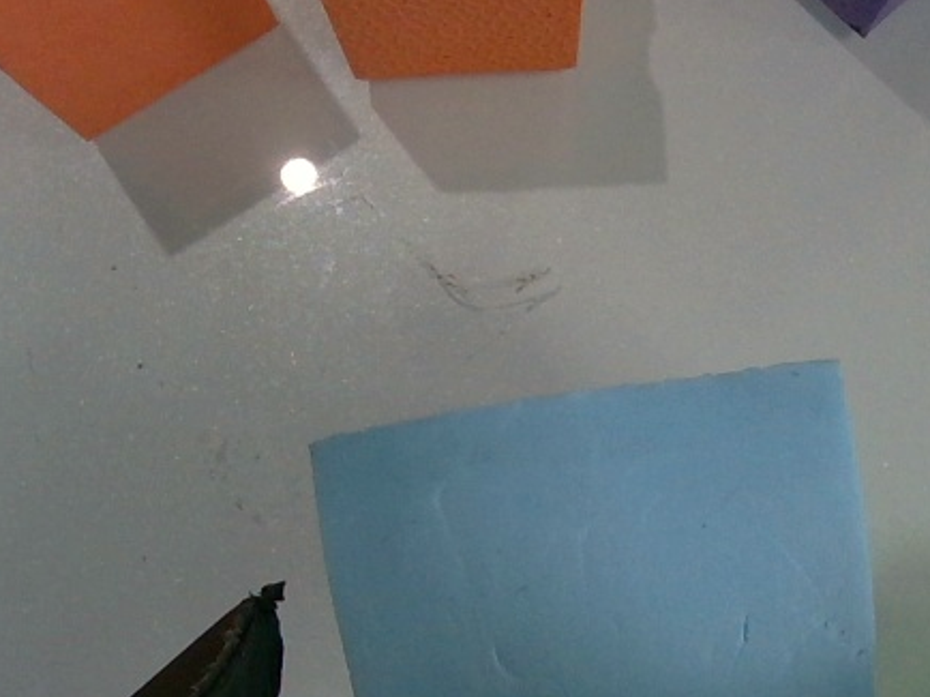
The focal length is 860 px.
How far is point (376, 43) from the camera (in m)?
0.21
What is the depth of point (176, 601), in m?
0.21
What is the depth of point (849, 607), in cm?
8.6
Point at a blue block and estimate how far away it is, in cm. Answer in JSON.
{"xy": [603, 592], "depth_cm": 8.7}
